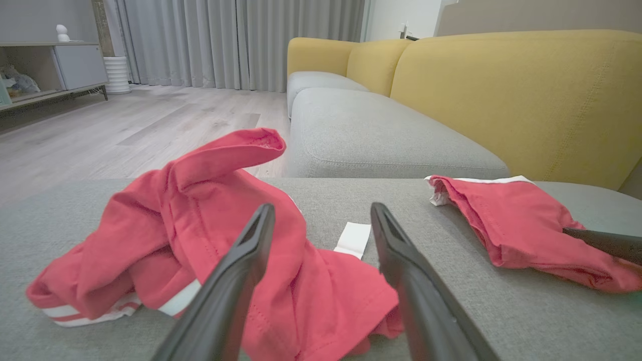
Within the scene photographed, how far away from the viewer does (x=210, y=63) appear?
10.165 ft

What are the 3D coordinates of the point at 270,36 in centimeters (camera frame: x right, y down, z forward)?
(-63.9, -196.0, 304.8)

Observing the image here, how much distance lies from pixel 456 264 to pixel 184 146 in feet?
4.985

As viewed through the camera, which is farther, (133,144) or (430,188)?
(133,144)

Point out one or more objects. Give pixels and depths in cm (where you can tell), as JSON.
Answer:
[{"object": "low cabinet", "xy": [49, 65]}, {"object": "grey sofa seat", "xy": [376, 136], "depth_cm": 63.5}, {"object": "yellow backrest", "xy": [501, 90], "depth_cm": 72.9}]

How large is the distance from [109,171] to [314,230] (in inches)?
50.01

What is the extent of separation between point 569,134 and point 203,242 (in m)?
0.799

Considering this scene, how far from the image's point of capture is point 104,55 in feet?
7.575

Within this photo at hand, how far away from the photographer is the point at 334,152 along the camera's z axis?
0.564 m

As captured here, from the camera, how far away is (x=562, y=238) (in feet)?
0.672

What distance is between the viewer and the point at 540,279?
208 millimetres

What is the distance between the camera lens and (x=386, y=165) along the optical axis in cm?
55.8

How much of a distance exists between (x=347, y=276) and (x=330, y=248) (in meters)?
0.053

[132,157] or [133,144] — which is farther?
[133,144]

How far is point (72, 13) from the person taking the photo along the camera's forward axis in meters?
2.091

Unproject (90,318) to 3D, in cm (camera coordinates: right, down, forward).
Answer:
(-13.5, 7.4, 13.6)

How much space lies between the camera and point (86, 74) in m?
1.931
